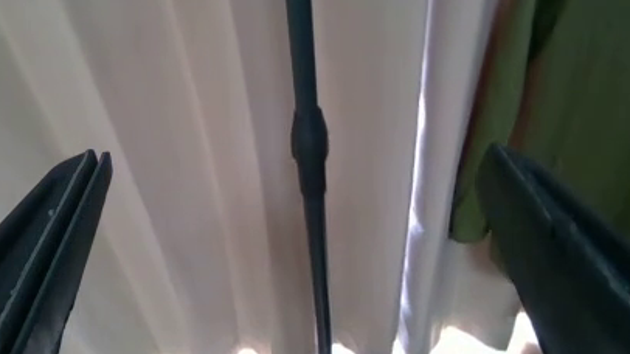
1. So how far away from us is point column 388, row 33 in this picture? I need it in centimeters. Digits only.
60.1
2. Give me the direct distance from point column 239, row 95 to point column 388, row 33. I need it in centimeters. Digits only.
19.1
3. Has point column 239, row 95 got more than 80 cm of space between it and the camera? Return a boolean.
False
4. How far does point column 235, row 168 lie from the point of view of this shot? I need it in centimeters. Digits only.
71.9
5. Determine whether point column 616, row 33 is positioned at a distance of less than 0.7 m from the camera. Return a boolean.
True
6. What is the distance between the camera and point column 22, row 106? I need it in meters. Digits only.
0.594
